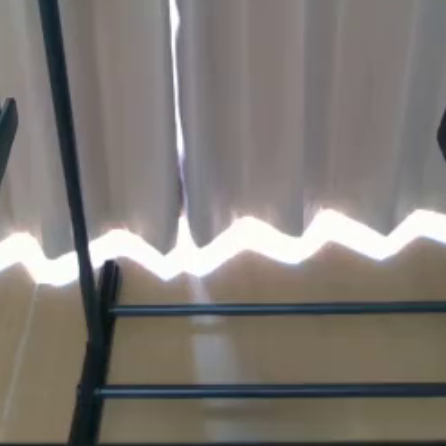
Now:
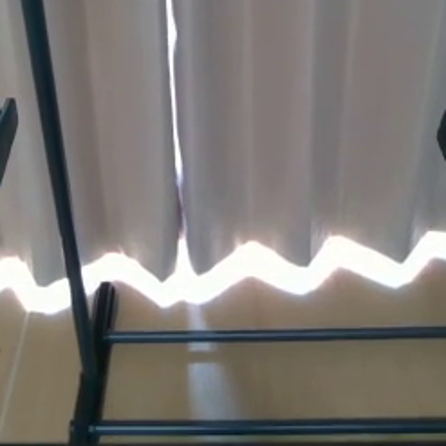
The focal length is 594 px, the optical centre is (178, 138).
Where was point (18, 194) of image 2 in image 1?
[30, 172]
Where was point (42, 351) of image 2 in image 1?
[51, 320]
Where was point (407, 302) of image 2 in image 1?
[394, 274]
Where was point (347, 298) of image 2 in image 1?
[337, 269]
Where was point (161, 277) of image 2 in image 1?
[164, 251]
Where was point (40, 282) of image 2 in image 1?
[49, 255]
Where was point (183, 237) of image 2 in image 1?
[184, 214]
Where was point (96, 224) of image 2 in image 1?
[102, 202]
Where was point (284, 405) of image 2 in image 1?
[279, 370]
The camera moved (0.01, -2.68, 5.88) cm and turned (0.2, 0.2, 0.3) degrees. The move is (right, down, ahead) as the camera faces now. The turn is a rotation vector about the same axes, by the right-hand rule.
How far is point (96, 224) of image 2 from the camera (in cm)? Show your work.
Match in image 1: (102, 202)
Lens distortion: small
Corrected for the turn = (102, 202) rotated by (-0.2, -0.2, -0.3) degrees = (100, 205)
Parallax in y = 205 - 224 = -19 px
Pixels from centre = 205 - 138 = 67 px
Depth = (focal length * move down - pixels from centre * move ahead) / parallax = (594 * (-2.68) - 67 * 5.88) / (-19) = (-1591.92 - 393.96) / (-19) = -1985.88 / (-19) = 104.5 cm
